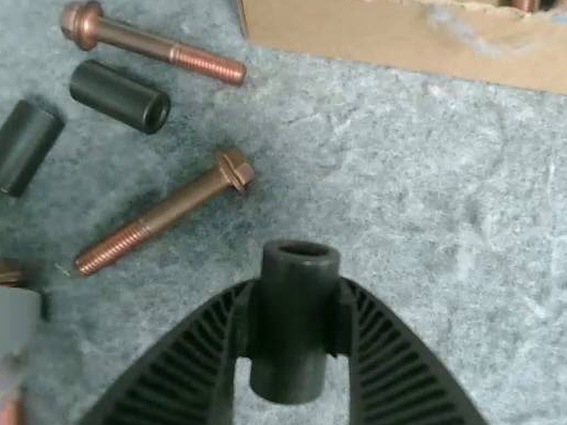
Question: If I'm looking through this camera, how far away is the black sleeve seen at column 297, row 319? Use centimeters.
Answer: 12.0

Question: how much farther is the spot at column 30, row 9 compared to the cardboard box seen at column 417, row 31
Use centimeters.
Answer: 3.9

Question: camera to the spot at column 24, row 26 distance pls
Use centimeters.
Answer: 21.7

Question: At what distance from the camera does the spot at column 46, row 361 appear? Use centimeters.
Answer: 18.8

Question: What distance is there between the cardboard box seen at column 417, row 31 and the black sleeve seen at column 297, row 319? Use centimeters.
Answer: 12.0

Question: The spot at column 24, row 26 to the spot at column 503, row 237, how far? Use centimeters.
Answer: 21.8

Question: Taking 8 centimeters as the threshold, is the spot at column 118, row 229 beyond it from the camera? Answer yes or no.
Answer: Yes.

